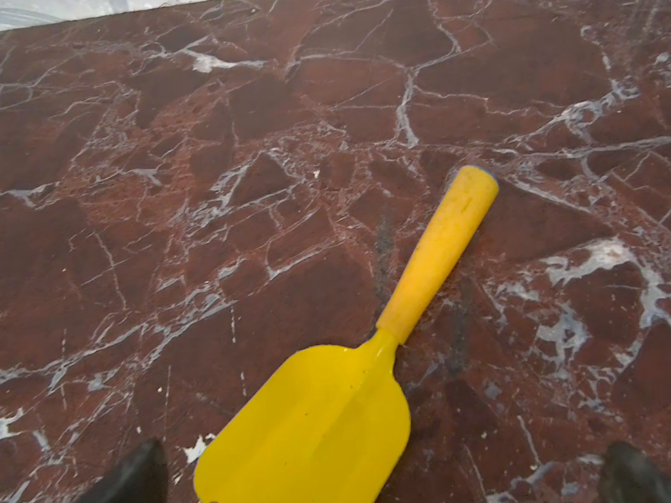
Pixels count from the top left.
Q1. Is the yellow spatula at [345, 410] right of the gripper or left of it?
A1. left

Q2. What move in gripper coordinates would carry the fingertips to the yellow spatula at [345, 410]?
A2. 0.5 in left / 3.3 in down / 3.3 in forward

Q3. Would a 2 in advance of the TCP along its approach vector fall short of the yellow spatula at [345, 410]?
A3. yep

